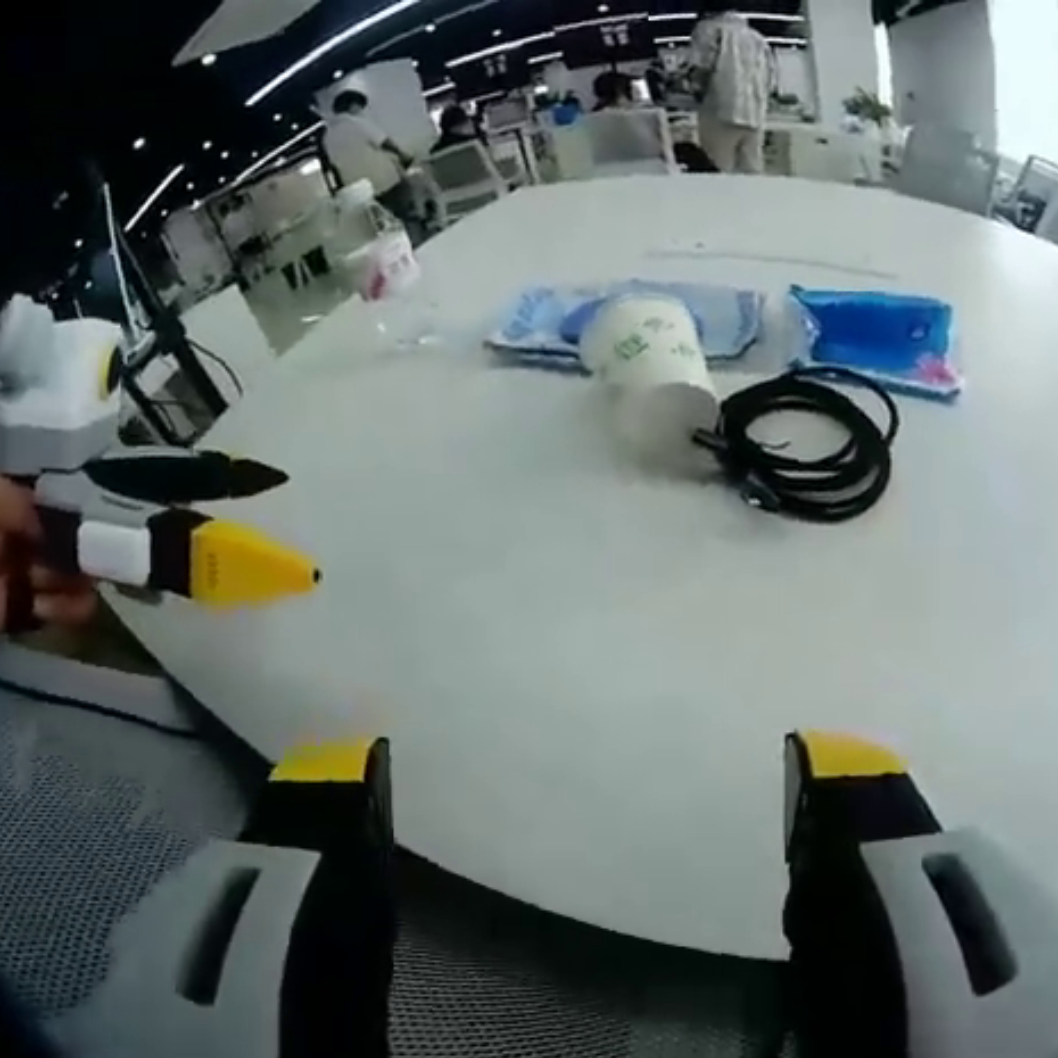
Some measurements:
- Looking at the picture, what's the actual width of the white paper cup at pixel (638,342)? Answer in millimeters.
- 49 millimeters
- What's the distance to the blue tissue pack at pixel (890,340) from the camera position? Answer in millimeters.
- 268 millimeters
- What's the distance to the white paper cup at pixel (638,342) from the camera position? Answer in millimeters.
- 236 millimeters
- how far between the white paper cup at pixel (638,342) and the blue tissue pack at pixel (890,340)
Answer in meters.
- 0.195 meters
